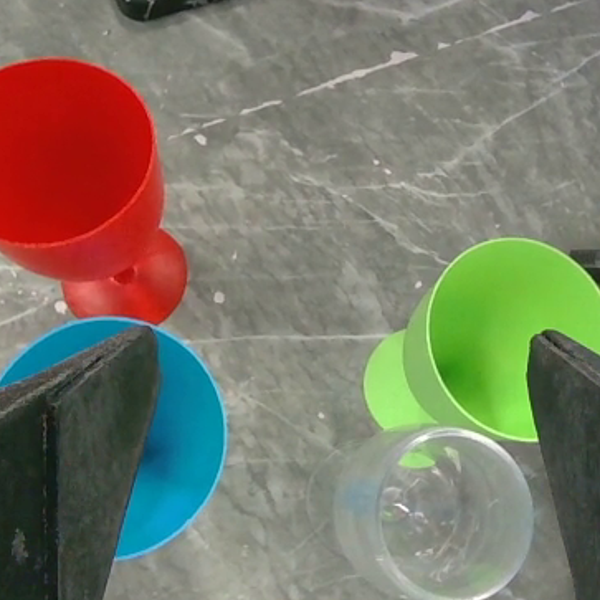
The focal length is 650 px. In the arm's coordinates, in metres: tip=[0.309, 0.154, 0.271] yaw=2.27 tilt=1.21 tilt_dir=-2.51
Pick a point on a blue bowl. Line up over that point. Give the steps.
Blue bowl: pixel (184, 453)
Where the gripper would land: (287, 424)
Offset right in the picture ≈ -0.050 m
Offset up in the picture ≈ -0.022 m
Picture right, in the arm's axes = (cos(yaw), sin(yaw)) = (cos(2.27), sin(2.27)) = (-0.644, 0.765)
Picture up, in the arm's axes = (-sin(yaw), cos(yaw)) = (-0.765, -0.644)
Move = offset right × picture right + offset up × picture up = -0.050 × (-0.644, 0.765) + (-0.022) × (-0.765, -0.644) = (0.049, -0.024) m
Goal = tip + move = (0.309, 0.154) + (0.049, -0.024) = (0.358, 0.130) m
Length of the move = √(0.049² + (-0.024)²) = 0.055 m
Lined up already (within 0.02 m)? 0.055 ≥ 0.02, so no
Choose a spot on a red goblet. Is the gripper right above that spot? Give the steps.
Red goblet: pixel (45, 164)
Where the gripper would land: (287, 424)
Offset right in the picture ≈ -0.124 m
Offset up in the picture ≈ 0.108 m
Picture right, in the arm's axes = (cos(yaw), sin(yaw)) = (cos(2.27), sin(2.27)) = (-0.644, 0.765)
Picture up, in the arm's axes = (-sin(yaw), cos(yaw)) = (-0.765, -0.644)
Move = offset right × picture right + offset up × picture up = -0.124 × (-0.644, 0.765) + 0.108 × (-0.765, -0.644) = (-0.003, -0.164) m
Goal = tip + move = (0.309, 0.154) + (-0.003, -0.164) = (0.306, -0.010) m
Length of the move = √((-0.003)² + (-0.164)²) = 0.164 m
Lined up (within 0.02 m)? 0.164 ≥ 0.02, so no
